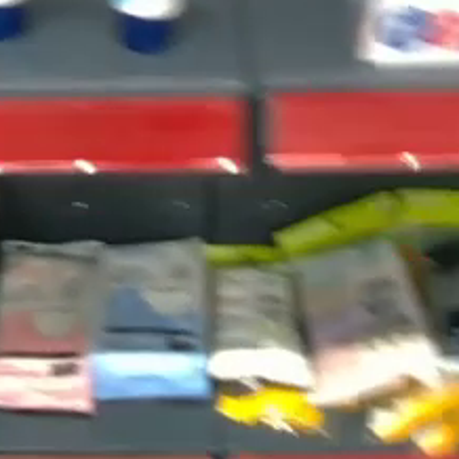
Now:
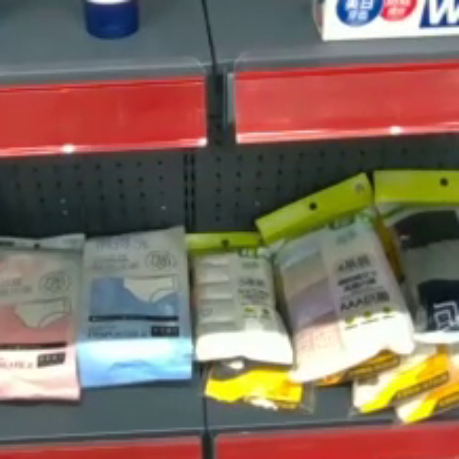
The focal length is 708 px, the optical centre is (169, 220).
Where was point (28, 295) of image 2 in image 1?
[43, 303]
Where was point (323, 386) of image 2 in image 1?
[341, 410]
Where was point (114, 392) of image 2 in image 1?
[128, 406]
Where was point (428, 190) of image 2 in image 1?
[455, 213]
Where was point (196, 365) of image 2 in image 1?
[211, 382]
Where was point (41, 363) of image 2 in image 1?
[53, 373]
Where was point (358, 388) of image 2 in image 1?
[378, 414]
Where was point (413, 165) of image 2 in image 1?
[440, 186]
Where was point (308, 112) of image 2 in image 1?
[345, 137]
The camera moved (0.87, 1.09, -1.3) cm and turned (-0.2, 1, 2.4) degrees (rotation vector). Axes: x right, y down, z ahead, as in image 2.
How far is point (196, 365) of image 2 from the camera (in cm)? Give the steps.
Same point in image 1: (211, 382)
Lens distortion: small
With the camera's turn undone = (211, 382) rotated by (0.2, -1, -2.4) degrees = (205, 378)
Shift in y = 378 − 365 = 13 px
Pixels from centre = 378 − 220 = 158 px
Depth = (focal length × move down − pixels from centre × move ahead) / shift = (708 × 1.09 − 158 × (-1.3)) / 13 = (771.72 − (-205.4)) / 13 = 977.12 / 13 = 75.2 cm
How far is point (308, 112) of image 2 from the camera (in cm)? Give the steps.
Same point in image 1: (345, 137)
Lens distortion: small
With the camera's turn undone = (345, 137) rotated by (0.2, -1, -2.4) degrees = (328, 128)
Shift in x = 328 − 308 = 20 px
Pixels from centre = 328 − 169 = 159 px
Depth = (focal length × move right − pixels from centre × move ahead) / shift = (708 × 0.87 − 159 × (-1.3)) / 20 = (615.96 − (-206.7)) / 20 = 822.66 / 20 = 41.1 cm
